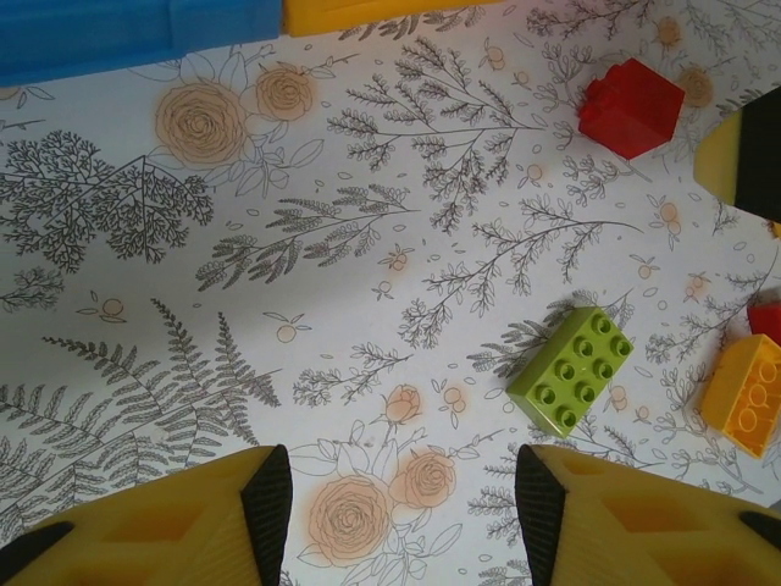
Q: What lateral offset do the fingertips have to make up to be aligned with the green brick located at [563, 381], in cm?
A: right: 8.0
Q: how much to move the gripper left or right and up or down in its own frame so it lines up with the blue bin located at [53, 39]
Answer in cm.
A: left: 12.3, up: 8.0
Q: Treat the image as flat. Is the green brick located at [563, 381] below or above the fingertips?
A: above
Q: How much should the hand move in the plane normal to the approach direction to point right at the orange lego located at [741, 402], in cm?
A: right: 19.4, down: 10.0
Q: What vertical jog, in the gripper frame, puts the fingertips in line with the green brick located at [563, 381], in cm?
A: down: 6.8
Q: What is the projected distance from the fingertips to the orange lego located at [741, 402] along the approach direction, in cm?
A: 14.4
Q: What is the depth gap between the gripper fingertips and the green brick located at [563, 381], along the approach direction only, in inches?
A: 4.8
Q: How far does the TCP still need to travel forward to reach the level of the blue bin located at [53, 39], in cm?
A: 11.9
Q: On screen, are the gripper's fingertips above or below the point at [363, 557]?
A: above
